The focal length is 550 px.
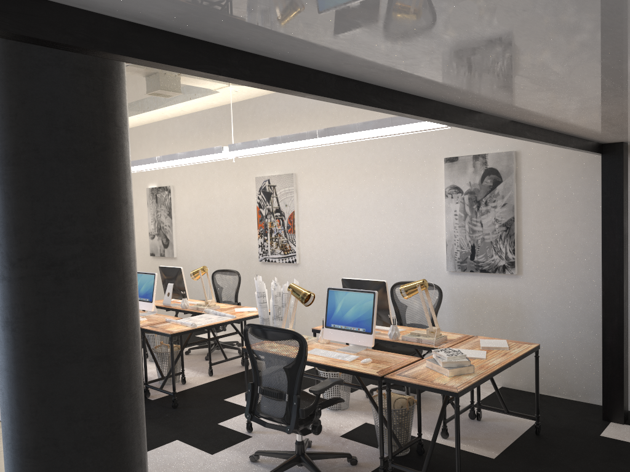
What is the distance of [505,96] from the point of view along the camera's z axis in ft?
7.66

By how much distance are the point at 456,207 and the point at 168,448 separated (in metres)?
3.54

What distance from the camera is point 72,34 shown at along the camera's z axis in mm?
1180

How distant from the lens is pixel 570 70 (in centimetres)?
191

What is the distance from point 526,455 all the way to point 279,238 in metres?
4.27

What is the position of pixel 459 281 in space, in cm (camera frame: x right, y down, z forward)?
(151, 39, 570)

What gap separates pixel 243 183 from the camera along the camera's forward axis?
7826 mm

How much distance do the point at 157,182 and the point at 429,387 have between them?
23.2 ft

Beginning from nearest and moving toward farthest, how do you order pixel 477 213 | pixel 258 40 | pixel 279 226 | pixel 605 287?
pixel 258 40 < pixel 605 287 < pixel 477 213 < pixel 279 226

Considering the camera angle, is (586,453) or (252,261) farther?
(252,261)

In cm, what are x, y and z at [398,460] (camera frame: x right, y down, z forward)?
(61, 156, 394)

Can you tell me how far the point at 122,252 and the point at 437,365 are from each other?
2317 mm

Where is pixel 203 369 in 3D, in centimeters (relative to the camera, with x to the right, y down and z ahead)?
(-132, 148, 644)

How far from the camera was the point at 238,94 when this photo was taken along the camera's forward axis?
19.1 feet

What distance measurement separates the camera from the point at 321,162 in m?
6.84

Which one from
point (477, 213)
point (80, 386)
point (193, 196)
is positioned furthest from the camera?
point (193, 196)

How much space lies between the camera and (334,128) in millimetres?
4537

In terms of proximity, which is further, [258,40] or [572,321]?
[572,321]

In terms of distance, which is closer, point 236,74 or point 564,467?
point 236,74

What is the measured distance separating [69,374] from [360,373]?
2151 millimetres

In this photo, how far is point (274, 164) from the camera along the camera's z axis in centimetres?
738

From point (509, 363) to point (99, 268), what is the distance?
2.90 metres

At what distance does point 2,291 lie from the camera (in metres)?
1.95
